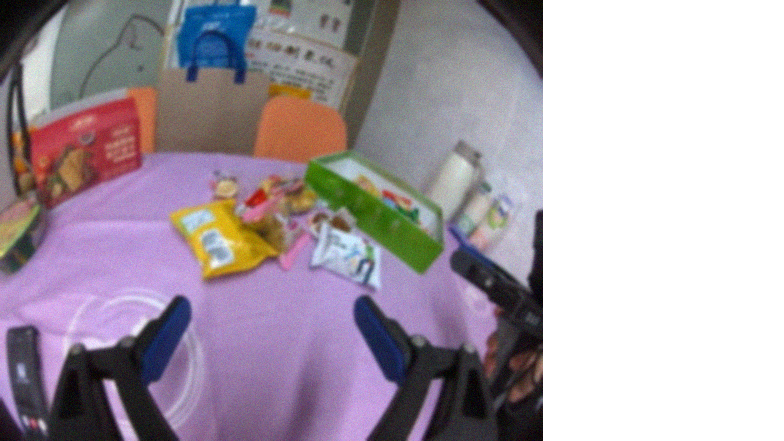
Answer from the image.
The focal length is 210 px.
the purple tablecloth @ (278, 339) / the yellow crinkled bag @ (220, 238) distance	11.9cm
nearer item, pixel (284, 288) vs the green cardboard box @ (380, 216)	pixel (284, 288)
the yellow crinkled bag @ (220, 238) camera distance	21.9cm
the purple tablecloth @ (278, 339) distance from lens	18.3cm
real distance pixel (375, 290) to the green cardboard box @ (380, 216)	12.3cm
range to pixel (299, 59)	71.6cm
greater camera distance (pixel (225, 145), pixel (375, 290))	pixel (225, 145)
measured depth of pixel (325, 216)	31.5cm
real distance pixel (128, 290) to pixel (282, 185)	27.1cm
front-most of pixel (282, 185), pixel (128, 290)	pixel (128, 290)
